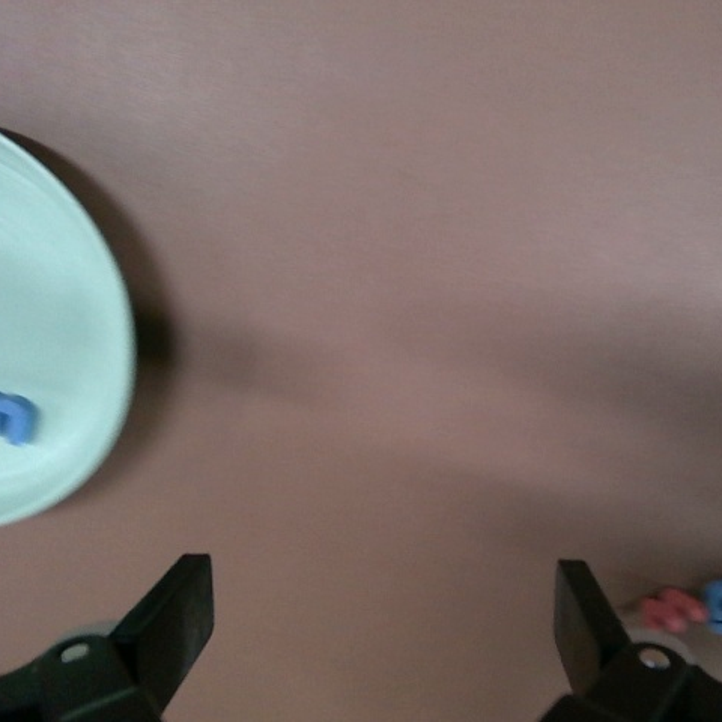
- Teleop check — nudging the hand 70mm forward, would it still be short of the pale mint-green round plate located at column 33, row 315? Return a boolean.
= true
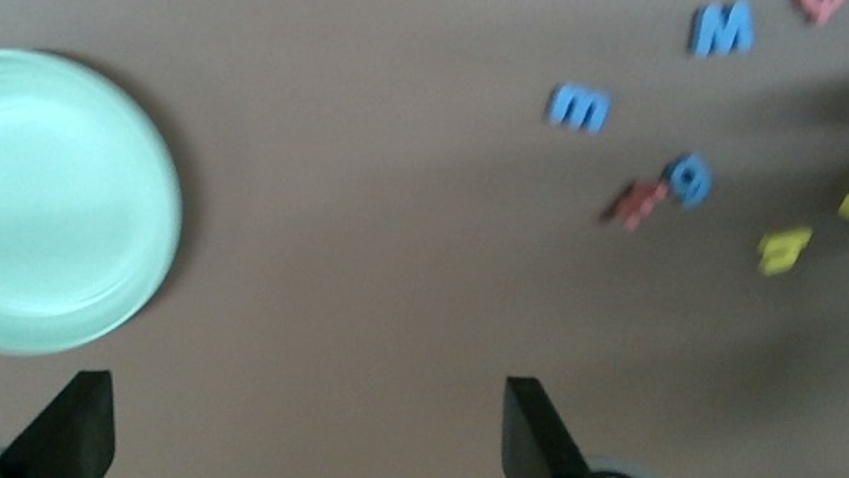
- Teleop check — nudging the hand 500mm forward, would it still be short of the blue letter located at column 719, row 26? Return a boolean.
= false
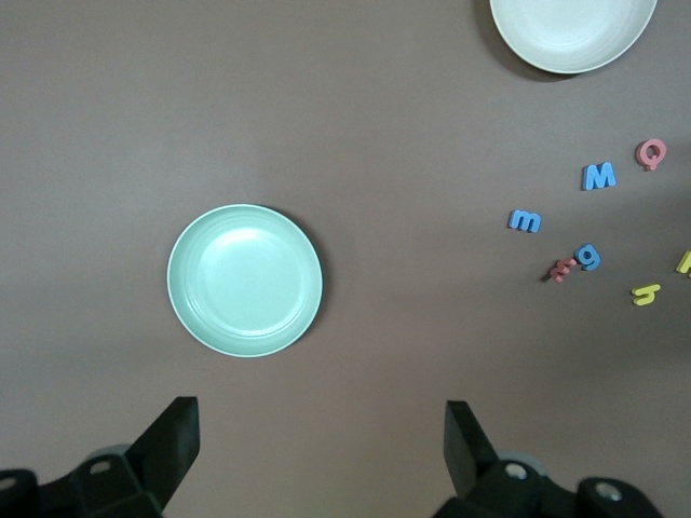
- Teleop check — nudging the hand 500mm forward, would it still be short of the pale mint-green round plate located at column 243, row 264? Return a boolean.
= false
